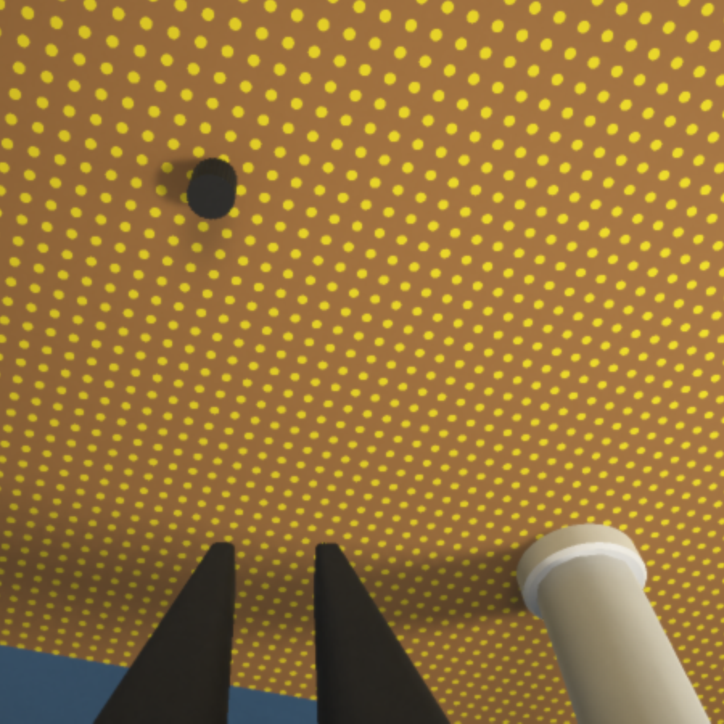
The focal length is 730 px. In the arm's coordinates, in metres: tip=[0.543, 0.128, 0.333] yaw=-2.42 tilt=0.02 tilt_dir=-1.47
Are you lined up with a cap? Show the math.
Cap: pixel (213, 189)
Going straight down, the gripper lands at: (277, 85)
Offset right in the picture ≈ -0.032 m
Offset up in the picture ≈ -0.047 m
Picture right, in the arm's axes = (cos(yaw), sin(yaw)) = (cos(-2.42), sin(-2.42)) = (-0.751, -0.661)
Picture up, in the arm's axes = (-sin(yaw), cos(yaw)) = (0.661, -0.751)
Move = offset right × picture right + offset up × picture up = -0.032 × (-0.751, -0.661) + (-0.047) × (0.661, -0.751) = (-0.007, 0.056) m
Target = tip + move = (0.543, 0.128) + (-0.007, 0.056) = (0.536, 0.184) m
Distance to move = √((-0.007)² + 0.056²) = 0.056 m
Lined up (within 0.02 m)? 0.056 ≥ 0.02, so no
